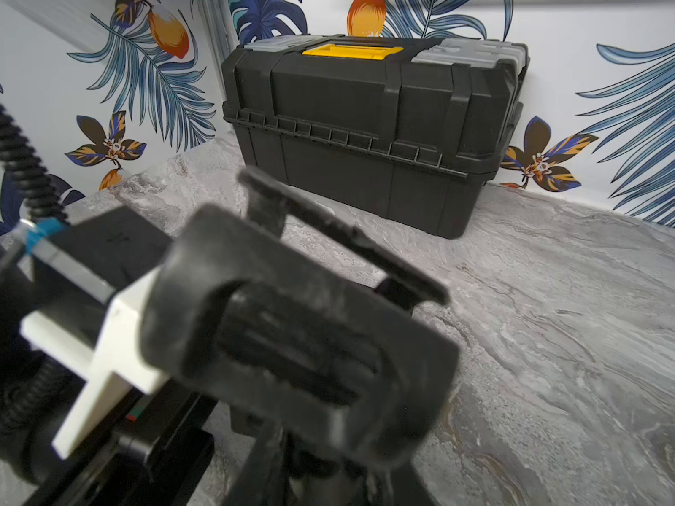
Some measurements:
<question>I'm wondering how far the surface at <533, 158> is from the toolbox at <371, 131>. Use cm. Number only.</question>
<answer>29.4</answer>
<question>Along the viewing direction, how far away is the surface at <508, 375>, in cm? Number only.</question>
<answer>25.4</answer>
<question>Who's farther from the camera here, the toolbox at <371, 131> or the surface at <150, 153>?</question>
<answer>surface at <150, 153></answer>
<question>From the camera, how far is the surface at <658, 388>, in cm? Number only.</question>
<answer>24.5</answer>
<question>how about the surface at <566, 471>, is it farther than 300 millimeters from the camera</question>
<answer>No.</answer>
